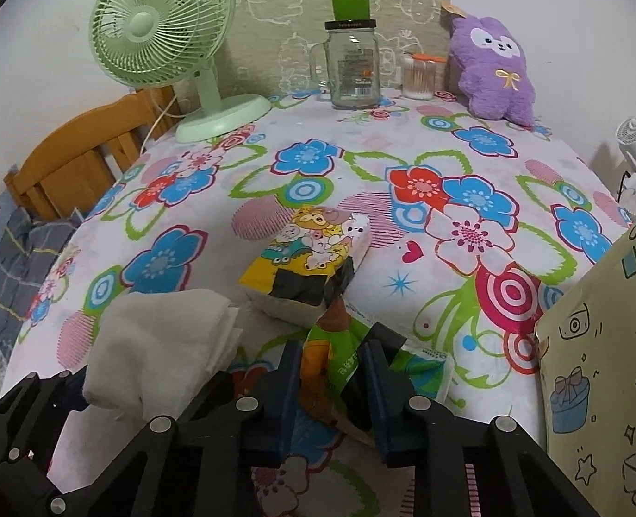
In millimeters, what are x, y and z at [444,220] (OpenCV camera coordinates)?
(93, -30, 197)

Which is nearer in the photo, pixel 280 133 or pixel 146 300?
pixel 146 300

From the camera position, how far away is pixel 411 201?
0.705 ft

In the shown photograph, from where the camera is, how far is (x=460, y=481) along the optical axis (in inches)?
1.65

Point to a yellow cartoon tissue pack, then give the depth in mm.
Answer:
(312, 261), 156 mm

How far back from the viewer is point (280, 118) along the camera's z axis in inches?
15.14

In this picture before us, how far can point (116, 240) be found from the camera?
0.811ft

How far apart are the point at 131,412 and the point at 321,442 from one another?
0.09m

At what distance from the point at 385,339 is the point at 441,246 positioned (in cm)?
9.2

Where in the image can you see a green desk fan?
[164, 44]

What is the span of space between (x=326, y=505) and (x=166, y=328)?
0.11 metres

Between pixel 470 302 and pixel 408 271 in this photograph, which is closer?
pixel 470 302

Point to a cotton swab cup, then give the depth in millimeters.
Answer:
[420, 81], 379 millimeters

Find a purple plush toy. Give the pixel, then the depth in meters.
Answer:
(492, 72), 0.296 meters

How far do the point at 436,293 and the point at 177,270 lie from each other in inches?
7.21

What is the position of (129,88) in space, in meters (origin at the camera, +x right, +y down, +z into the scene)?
(-0.427, -0.391, 0.453)

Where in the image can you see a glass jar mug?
[353,67]

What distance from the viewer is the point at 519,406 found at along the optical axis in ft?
0.34

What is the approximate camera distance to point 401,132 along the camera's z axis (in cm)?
30.9

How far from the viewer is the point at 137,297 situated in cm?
12.4

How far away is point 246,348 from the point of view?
15.0 centimetres

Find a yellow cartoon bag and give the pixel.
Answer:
(622, 377)

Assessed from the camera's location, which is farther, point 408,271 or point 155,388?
point 408,271
